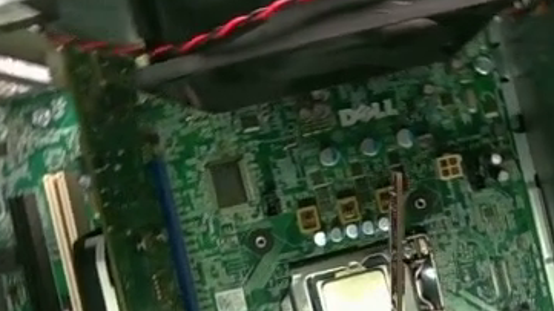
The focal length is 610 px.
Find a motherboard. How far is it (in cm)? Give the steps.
Position in the image: (191, 258)
Edge pixels: (5, 294), (523, 171)
Size in pixels = √((523 - 5)² + (294 - 171)²) = 532 px
Real size ≈ 24.4 cm
Distance from the camera = focal length × real size / size in pixels = 610 × 24.4 / 532 = 28.0 cm
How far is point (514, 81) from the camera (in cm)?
29.1
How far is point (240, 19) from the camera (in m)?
0.13
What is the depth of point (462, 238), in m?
0.28
